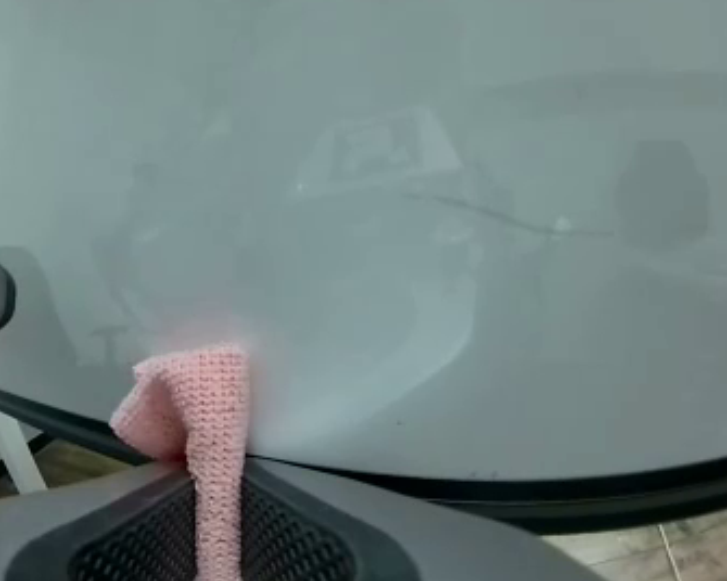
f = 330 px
Operator: depth from camera for the cloth seen at (202, 408)
(in cm) A rough figure will do.
Robot: 8 centimetres
Operator: How far off is the spot at pixel (385, 343) from whoever took this picture? (in cm) A rough figure will do.
Robot: 8 centimetres
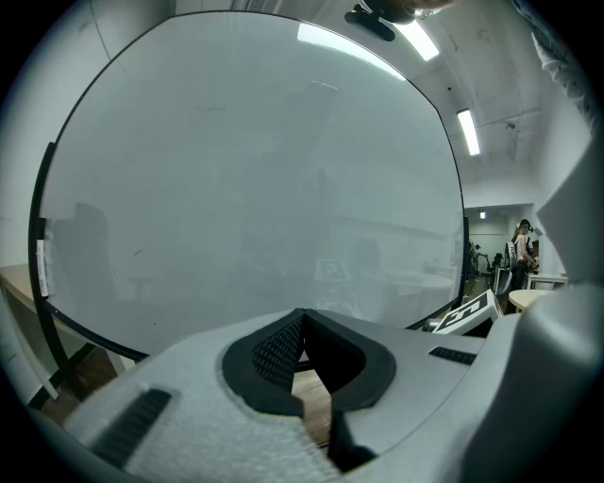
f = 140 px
Operator: depth from camera for the whiteboard seen at (245, 170)
(in cm) A rough figure will do.
Robot: 15 centimetres
Operator: How far off is the spot at pixel (323, 176) from whoever took this picture? (in cm) A rough figure will do.
Robot: 19 centimetres
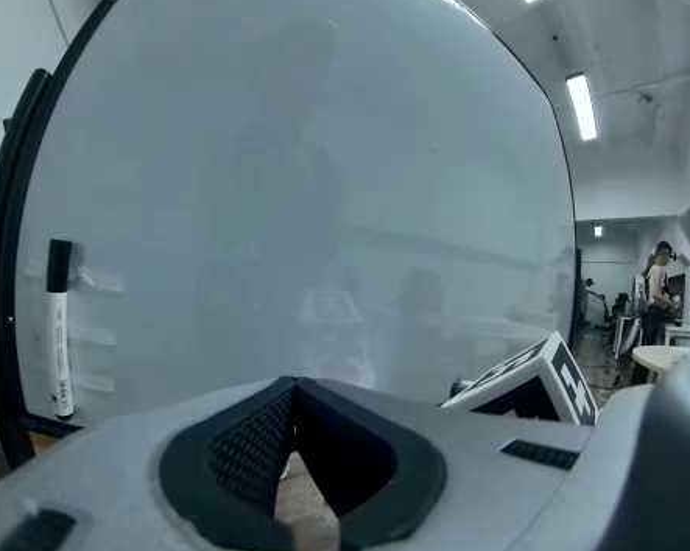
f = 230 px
Operator: depth from camera for the spot at pixel (271, 363)
(in cm) A rough figure will do.
Robot: 18 centimetres
Operator: How far off is the spot at pixel (123, 168) from whoever took this picture? (in cm) A rough figure will do.
Robot: 12 centimetres
